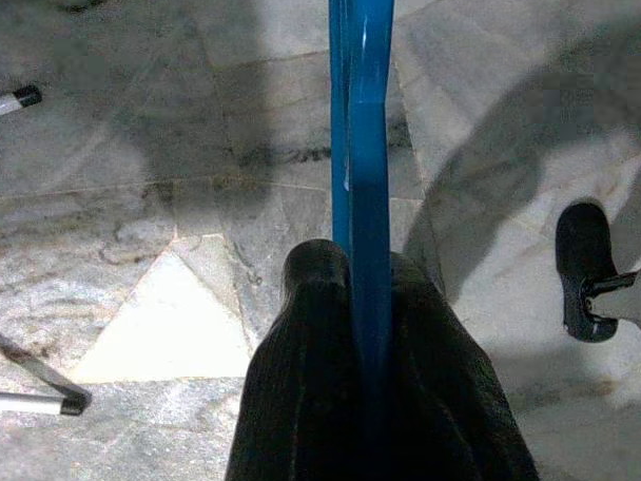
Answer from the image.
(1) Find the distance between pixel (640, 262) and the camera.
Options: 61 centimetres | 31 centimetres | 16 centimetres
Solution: 61 centimetres
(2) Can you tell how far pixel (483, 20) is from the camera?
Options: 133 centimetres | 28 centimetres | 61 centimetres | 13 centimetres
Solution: 61 centimetres
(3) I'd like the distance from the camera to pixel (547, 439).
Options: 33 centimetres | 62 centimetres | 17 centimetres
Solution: 62 centimetres
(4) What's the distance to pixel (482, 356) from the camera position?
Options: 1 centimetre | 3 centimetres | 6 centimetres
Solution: 6 centimetres
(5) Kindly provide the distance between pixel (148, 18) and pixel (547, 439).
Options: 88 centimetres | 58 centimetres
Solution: 88 centimetres
